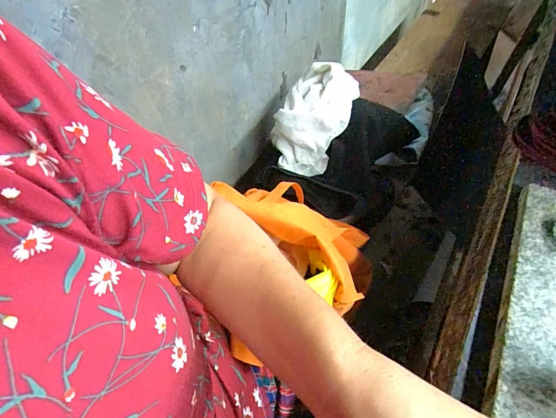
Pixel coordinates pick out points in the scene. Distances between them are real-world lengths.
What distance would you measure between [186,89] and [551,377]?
566mm

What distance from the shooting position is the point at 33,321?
5.47 inches

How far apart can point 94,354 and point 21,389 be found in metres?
0.033

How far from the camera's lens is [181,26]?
1.542ft

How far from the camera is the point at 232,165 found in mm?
733

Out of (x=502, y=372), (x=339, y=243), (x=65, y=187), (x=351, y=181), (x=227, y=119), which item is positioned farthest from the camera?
(x=227, y=119)

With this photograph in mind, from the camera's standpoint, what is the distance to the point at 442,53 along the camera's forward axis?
96.1 centimetres

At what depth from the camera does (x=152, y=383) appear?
0.192 m

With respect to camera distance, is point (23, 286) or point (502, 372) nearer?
point (23, 286)

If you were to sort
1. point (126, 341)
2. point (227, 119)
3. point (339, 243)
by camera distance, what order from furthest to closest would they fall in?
point (227, 119), point (339, 243), point (126, 341)

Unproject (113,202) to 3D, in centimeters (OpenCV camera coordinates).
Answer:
(-9.3, -0.3, 17.9)

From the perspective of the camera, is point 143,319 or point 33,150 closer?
point 33,150

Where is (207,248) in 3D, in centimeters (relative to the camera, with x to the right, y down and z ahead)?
(-5.7, 3.2, 25.6)

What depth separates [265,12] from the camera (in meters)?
0.609

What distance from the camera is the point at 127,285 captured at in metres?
0.186

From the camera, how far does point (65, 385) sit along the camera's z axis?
0.490 ft

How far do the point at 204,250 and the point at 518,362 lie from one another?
0.254m

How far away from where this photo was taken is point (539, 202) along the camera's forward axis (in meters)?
0.318

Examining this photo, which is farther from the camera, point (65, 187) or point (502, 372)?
point (502, 372)

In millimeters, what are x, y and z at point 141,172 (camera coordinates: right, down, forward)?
(-85, -23, 197)

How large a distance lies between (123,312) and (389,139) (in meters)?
0.623

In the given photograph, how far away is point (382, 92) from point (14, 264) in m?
0.808

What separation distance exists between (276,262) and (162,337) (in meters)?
0.090
